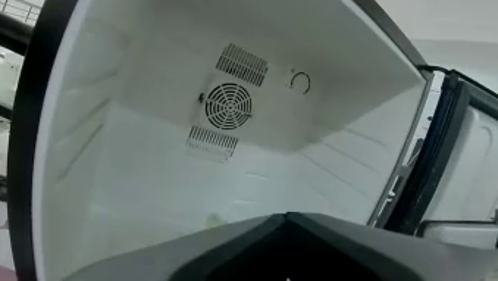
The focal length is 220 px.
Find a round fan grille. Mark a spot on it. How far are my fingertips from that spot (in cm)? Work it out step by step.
Where the fingertips would meet: at (292, 212), depth ≈ 11.0 cm
Round fan grille: at (228, 105), depth ≈ 38.9 cm
Ahead = object depth - fingertip depth = 38.9 - 11.0 = 27.9 cm
Right of the fingertips ≈ -9.4 cm
Down from the fingertips ≈ -6.3 cm
Total distance = √(ahead² + right² + down²) = √(27.9² + (-9.4)² + (-6.3)²) = 30.1 cm
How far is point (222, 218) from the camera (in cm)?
43.5
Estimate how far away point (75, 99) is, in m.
0.15
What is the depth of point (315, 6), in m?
0.22
